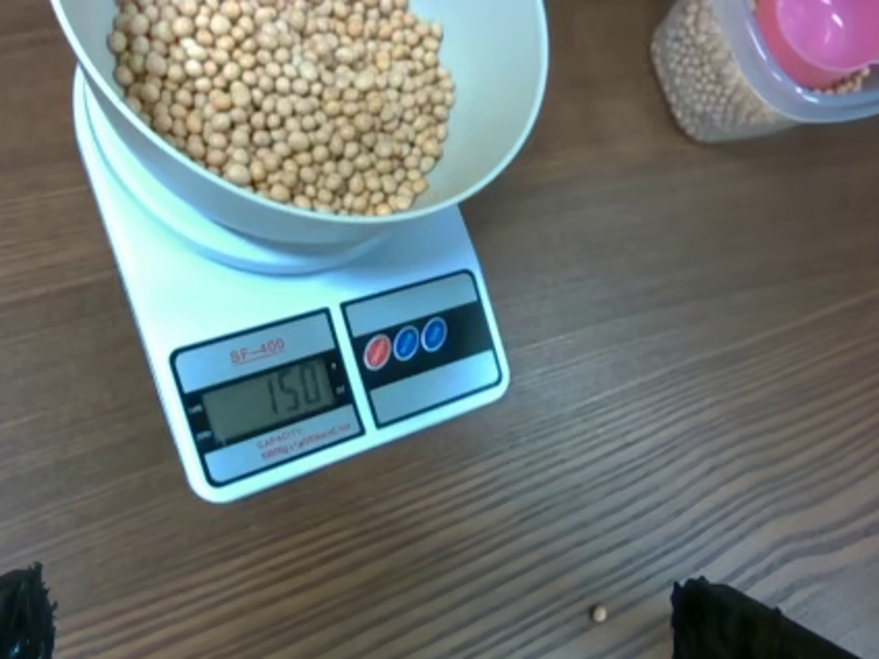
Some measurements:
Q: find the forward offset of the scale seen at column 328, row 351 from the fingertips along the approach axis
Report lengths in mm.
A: 184mm
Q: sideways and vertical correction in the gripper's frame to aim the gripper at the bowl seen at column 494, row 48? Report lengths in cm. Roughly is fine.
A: 4cm right, 7cm up
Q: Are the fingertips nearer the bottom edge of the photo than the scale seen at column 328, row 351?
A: Yes
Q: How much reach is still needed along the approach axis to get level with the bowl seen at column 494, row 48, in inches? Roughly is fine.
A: 9in
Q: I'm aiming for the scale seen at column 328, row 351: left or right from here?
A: Left
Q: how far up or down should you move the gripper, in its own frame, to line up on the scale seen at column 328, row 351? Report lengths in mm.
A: 42mm down
